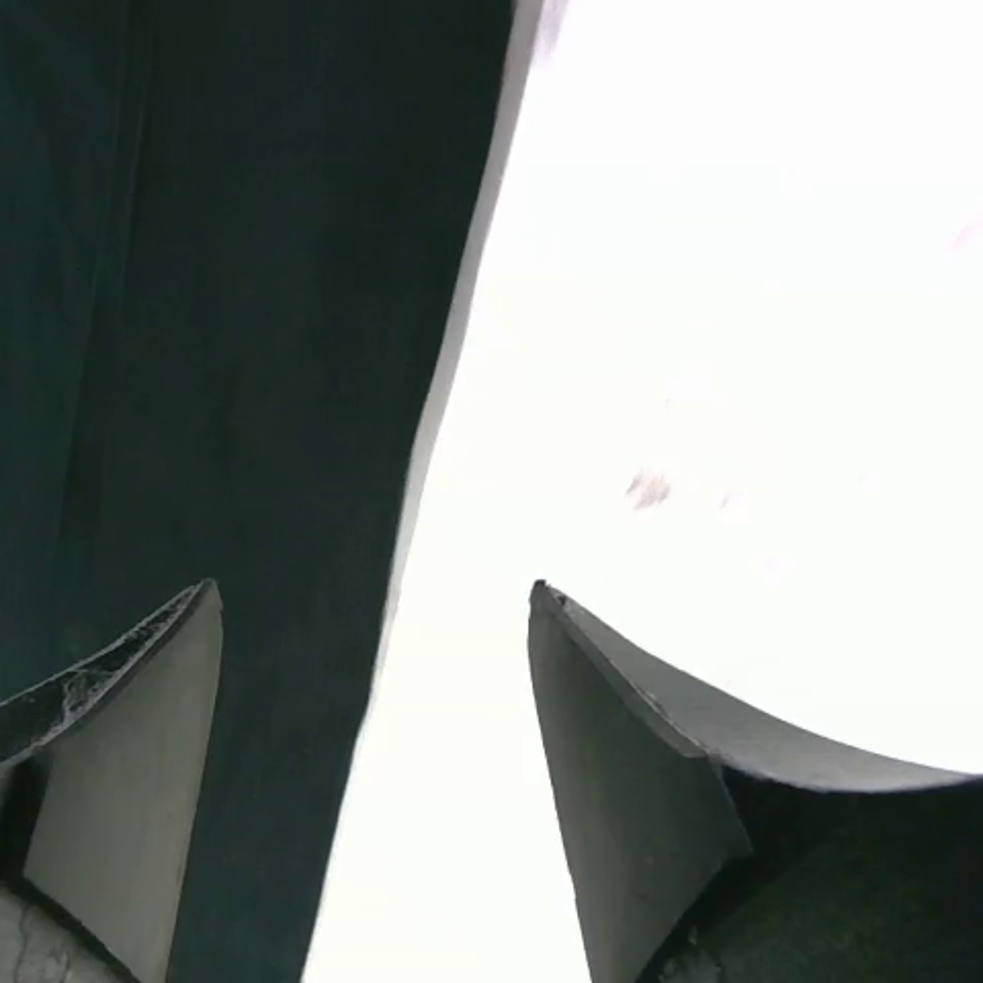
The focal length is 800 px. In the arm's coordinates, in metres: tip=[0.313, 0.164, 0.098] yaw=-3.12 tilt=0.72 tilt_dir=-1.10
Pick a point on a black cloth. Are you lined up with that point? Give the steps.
Black cloth: pixel (144, 240)
Spot straight below the gripper: (482, 501)
Gap right in the picture ≈ -0.101 m
Gap up in the picture ≈ 0.074 m
Picture right, in the arm's axes = (cos(yaw), sin(yaw)) = (cos(-3.12), sin(-3.12)) = (-1.000, -0.022)
Picture up, in the arm's axes = (-sin(yaw), cos(yaw)) = (0.022, -1.000)
Move = gap right * picture right + gap up * picture up = -0.101 * (-1.000, -0.022) + 0.074 * (0.022, -1.000) = (0.103, -0.072) m
Goal = tip + move = (0.313, 0.164) + (0.103, -0.072) = (0.416, 0.092) m
Length of the move = sqrt(0.103^2 + (-0.072)^2) = 0.126 m
Lined up (within 0.02 m)? 0.126 >= 0.02, so no
